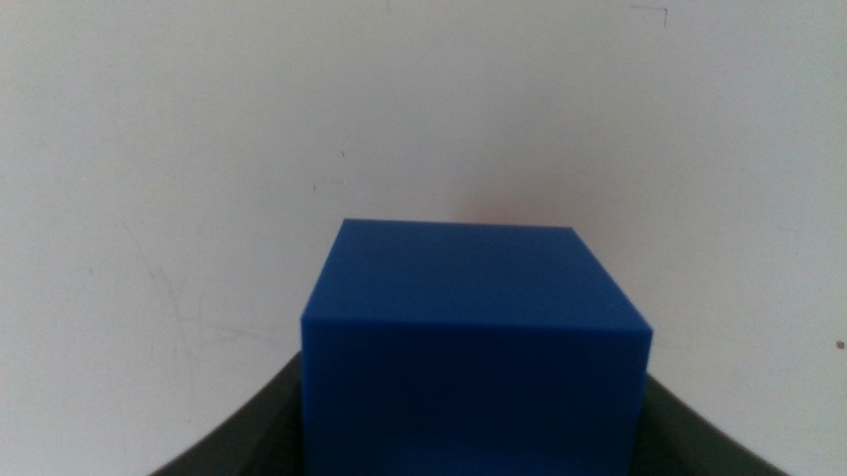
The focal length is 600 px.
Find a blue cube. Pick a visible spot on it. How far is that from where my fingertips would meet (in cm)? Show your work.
Where the fingertips would meet: at (457, 396), depth ≈ 11.9 cm
Blue cube: at (478, 335), depth ≈ 9.8 cm
Ahead = object depth - fingertip depth = 9.8 - 11.9 = -2.1 cm
Right of the fingertips ≈ 0.2 cm
Down from the fingertips ≈ -1.5 cm
Distance = √(ahead² + right² + down²) = √((-2.1)² + 0.2² + (-1.5)²) = 2.6 cm
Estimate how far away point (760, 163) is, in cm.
24.2
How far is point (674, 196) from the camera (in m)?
0.246
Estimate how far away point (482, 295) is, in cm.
11.1
